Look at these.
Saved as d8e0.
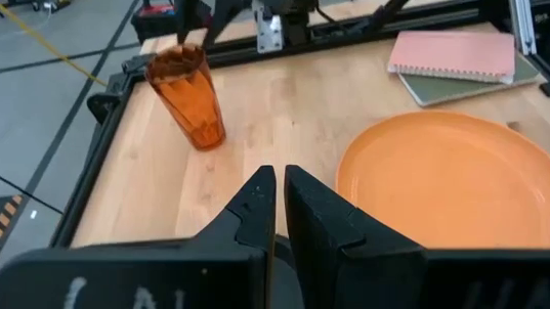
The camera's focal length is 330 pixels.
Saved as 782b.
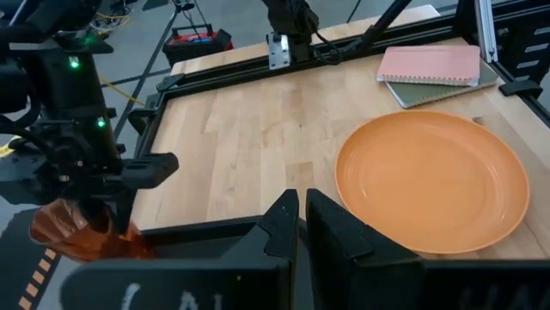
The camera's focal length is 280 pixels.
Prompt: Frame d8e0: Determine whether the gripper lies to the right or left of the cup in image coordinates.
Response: right

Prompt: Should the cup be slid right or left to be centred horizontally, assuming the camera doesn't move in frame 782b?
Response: right

